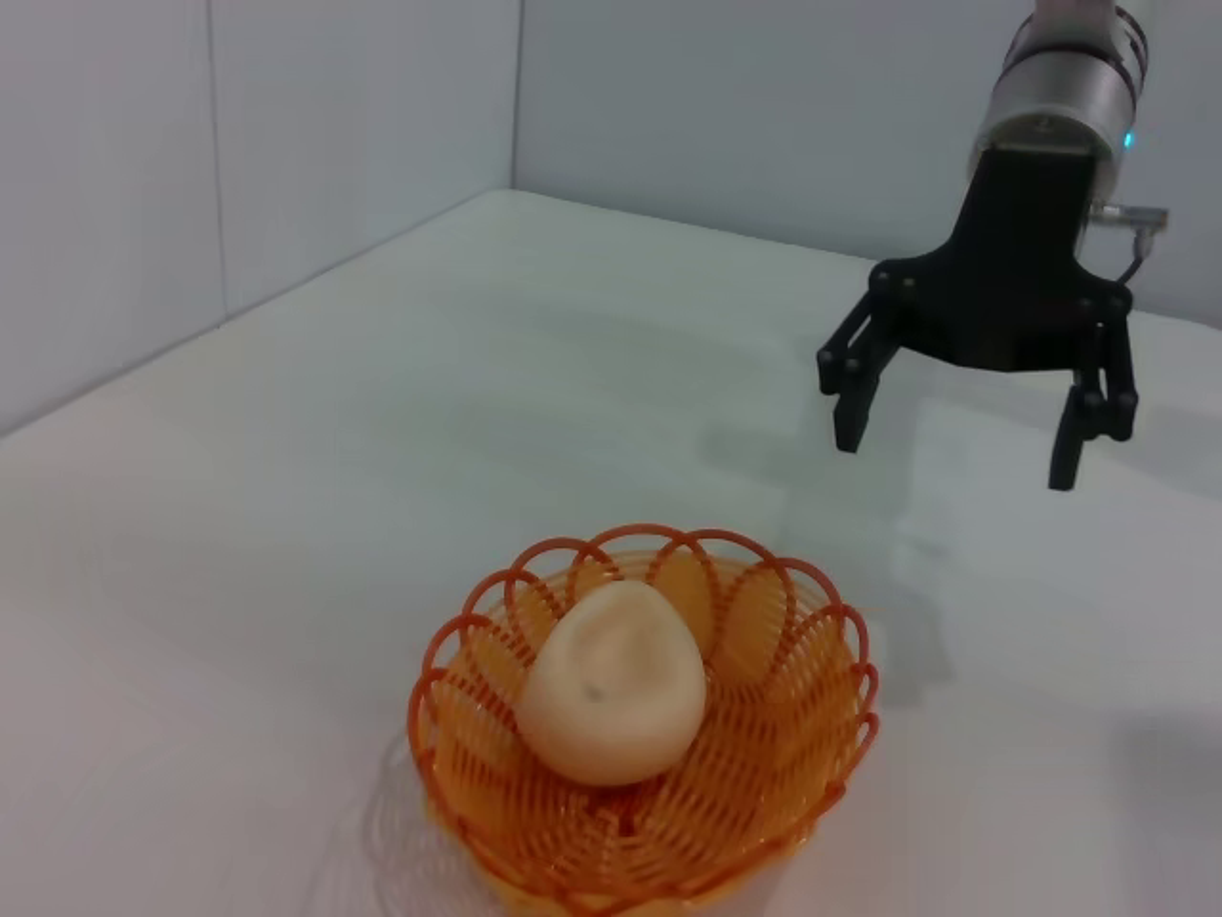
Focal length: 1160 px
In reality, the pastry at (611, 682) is 2.0 in wide.
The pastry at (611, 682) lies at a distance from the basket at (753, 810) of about 2.1 in.
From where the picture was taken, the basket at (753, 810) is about 13.3 in away.
